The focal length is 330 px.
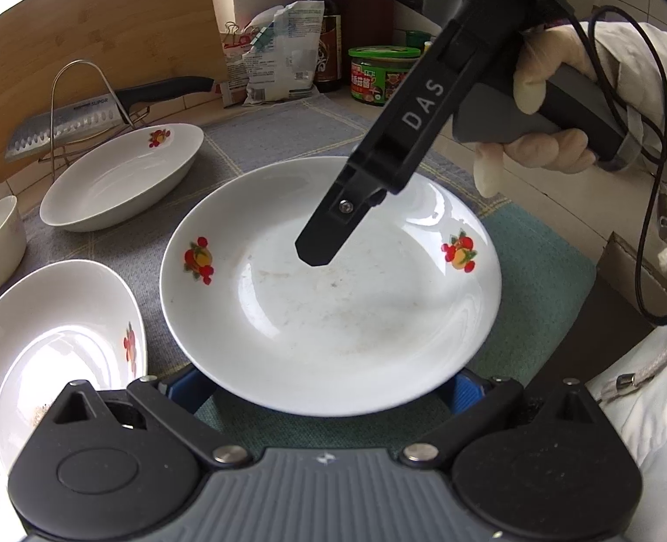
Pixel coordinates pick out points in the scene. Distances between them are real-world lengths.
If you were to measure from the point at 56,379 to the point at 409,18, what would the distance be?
24.65 inches

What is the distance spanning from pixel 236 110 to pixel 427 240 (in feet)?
1.14

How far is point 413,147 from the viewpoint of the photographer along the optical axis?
103 millimetres

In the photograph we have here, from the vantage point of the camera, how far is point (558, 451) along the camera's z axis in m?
0.05

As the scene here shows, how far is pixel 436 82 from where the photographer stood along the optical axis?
9.5 cm

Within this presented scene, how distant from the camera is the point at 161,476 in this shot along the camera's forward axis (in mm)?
46

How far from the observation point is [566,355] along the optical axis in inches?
5.82

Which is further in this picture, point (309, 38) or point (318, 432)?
point (309, 38)

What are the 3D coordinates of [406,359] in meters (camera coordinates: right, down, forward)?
(0.033, 0.040, 0.141)

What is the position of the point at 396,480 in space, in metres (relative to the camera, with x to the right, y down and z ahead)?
(0.012, 0.040, 0.051)

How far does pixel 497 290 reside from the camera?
0.14 metres

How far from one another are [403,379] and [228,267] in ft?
0.38

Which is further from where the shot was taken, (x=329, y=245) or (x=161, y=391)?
(x=329, y=245)

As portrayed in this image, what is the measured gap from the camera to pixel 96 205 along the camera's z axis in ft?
0.79

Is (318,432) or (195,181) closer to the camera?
(318,432)

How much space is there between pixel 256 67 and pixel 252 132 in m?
0.13

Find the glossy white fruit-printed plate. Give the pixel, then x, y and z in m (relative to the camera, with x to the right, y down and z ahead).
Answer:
(329, 293), at (-0.002, 0.012, 0.173)

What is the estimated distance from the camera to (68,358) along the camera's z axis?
0.435ft
